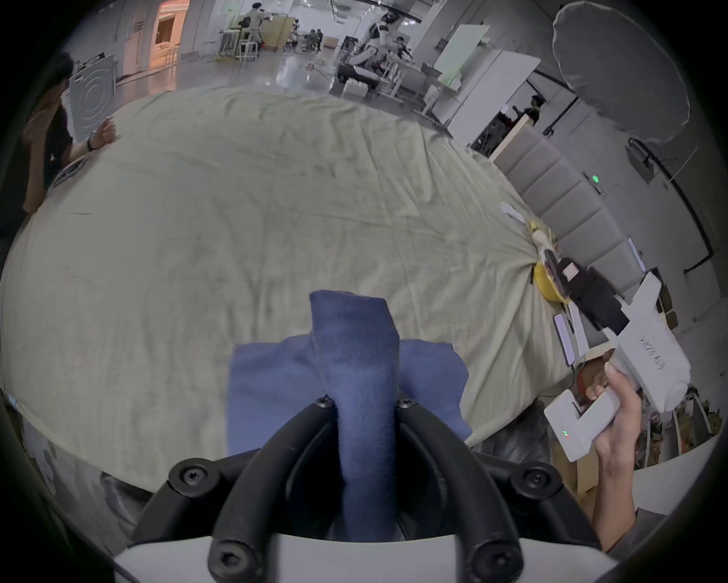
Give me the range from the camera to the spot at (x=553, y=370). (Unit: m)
The camera is 0.396 metres from the spot at (x=553, y=370).
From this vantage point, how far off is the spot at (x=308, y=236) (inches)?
Roughly 11.7 inches.
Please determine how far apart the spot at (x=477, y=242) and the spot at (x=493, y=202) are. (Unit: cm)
Roughly 32.7 centimetres in a straight line.
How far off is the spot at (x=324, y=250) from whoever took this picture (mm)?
Roughly 296 millimetres.
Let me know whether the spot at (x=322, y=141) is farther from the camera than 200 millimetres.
Yes
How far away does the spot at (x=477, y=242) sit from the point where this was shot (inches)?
Its depth is about 18.6 inches.
